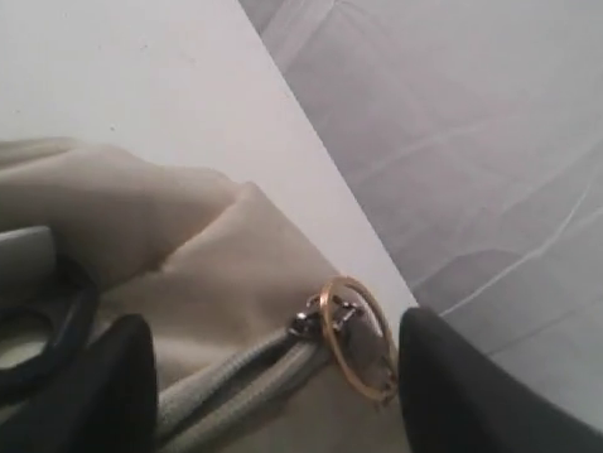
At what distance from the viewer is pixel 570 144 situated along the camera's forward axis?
520 millimetres

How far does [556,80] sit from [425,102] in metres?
0.12

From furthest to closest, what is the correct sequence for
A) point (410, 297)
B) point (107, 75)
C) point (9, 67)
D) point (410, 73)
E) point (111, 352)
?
point (410, 73)
point (410, 297)
point (107, 75)
point (9, 67)
point (111, 352)

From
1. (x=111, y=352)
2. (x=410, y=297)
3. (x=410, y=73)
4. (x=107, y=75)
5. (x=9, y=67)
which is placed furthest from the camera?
(x=410, y=73)

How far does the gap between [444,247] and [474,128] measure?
11.7 centimetres

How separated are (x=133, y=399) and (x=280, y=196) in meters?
0.40

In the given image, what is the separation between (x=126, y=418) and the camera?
9.9 cm

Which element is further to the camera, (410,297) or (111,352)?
(410,297)

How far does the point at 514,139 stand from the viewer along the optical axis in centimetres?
55.2

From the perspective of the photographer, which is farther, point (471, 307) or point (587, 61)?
point (471, 307)

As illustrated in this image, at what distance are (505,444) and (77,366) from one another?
63 millimetres

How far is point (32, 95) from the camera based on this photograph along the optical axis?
0.41 meters

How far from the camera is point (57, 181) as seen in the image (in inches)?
5.25

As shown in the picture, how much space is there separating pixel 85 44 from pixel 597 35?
1.304 feet

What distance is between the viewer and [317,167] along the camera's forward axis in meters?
0.56

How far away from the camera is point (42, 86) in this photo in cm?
41.6

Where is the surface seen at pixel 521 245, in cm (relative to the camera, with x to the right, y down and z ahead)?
(19.0, 1.6, 55.7)

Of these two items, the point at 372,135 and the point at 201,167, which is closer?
the point at 201,167

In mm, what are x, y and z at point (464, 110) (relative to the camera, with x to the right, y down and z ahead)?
(150, -108, 582)

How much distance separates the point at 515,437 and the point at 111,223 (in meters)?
0.10

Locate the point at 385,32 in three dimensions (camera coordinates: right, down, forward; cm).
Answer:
(8.6, -19.9, 63.5)

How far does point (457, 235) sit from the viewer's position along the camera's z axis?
59.9 centimetres

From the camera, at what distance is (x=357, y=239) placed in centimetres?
53.3
